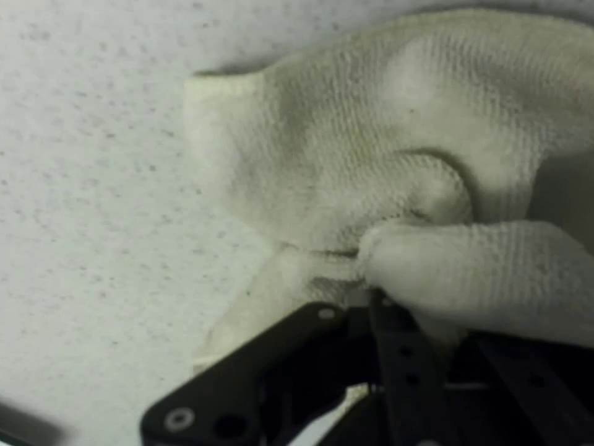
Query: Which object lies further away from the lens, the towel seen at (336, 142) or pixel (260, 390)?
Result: towel seen at (336, 142)
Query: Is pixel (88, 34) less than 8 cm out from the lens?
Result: nope
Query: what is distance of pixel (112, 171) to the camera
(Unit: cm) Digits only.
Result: 17.1
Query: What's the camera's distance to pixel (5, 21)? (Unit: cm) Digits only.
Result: 14.1
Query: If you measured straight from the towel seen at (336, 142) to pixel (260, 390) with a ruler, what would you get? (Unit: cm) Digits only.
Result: 8.1
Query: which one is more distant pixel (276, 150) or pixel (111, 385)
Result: pixel (111, 385)
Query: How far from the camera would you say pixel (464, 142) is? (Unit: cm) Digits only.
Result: 13.5
